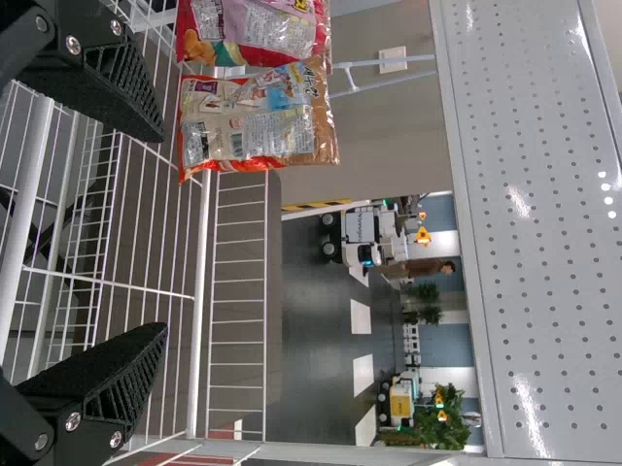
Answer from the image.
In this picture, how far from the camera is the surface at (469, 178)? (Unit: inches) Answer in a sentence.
In camera coordinates, the surface at (469, 178) has a depth of 17.9 in.

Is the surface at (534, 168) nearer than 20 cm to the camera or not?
no

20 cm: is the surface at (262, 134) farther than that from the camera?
yes

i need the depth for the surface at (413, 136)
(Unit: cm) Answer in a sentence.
Relative to the camera, the surface at (413, 136) sits at a depth of 159.9 cm.

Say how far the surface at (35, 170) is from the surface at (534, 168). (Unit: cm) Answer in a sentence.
The Euclidean distance from the surface at (35, 170) to the surface at (534, 168) measures 49.8 cm.

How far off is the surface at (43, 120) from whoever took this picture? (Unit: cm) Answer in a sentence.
From the viewpoint of this photo, the surface at (43, 120) is 32.0 cm away.

